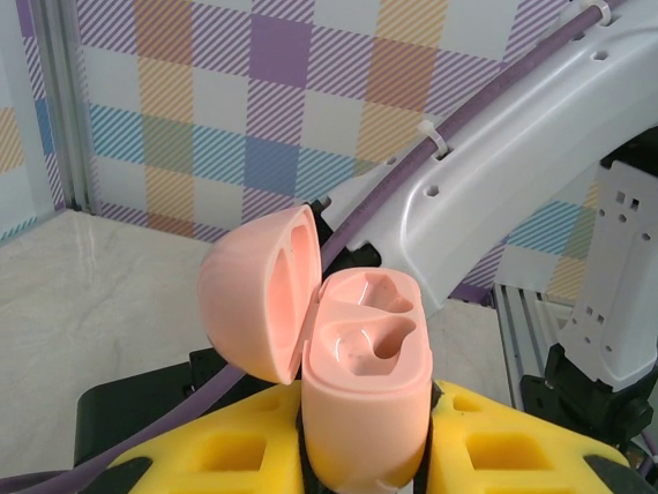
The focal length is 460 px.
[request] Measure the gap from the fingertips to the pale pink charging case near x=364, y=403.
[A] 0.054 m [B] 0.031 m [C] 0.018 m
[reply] B
